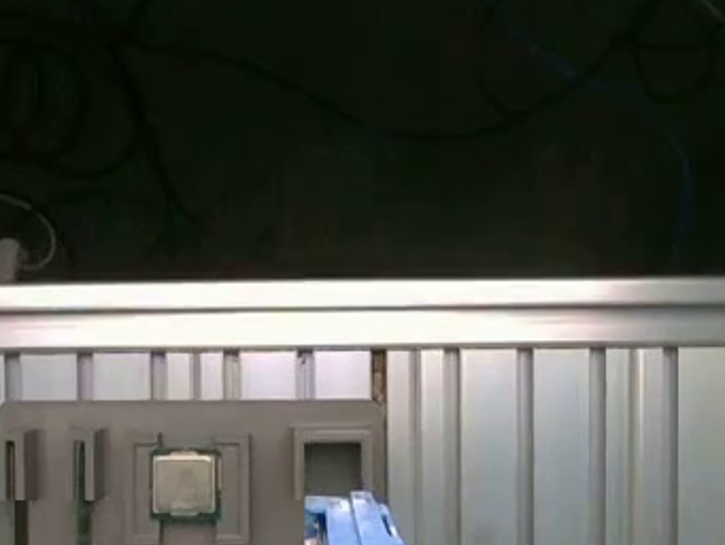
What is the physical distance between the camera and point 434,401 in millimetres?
452

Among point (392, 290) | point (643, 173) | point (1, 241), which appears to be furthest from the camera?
point (643, 173)

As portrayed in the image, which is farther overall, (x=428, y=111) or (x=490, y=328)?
(x=428, y=111)

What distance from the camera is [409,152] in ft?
4.277

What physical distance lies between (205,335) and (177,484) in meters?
0.081

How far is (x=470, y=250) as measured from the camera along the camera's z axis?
130.1 cm

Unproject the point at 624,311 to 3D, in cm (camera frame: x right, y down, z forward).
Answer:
(14.1, 2.2, 46.5)

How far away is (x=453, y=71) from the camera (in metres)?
1.318

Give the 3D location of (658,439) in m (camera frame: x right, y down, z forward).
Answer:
(0.160, 0.091, 0.460)

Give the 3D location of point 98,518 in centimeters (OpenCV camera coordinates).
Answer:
(-13.9, 12.9, 42.4)

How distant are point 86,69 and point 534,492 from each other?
1.060 m

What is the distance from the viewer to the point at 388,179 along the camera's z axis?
1.297m

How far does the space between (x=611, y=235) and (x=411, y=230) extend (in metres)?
0.306

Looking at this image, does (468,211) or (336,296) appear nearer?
(336,296)

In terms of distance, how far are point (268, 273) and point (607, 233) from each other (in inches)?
20.39

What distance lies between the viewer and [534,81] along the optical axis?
1.328 metres

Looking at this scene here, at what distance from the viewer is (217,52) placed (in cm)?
129.3

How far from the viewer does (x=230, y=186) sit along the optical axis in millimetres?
1277

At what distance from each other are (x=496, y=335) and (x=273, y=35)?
0.949m

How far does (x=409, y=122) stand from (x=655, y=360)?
89.0 centimetres

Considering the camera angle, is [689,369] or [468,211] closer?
[689,369]

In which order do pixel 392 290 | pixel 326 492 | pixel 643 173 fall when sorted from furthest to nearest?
pixel 643 173
pixel 392 290
pixel 326 492

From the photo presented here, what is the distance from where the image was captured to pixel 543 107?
1.326 metres
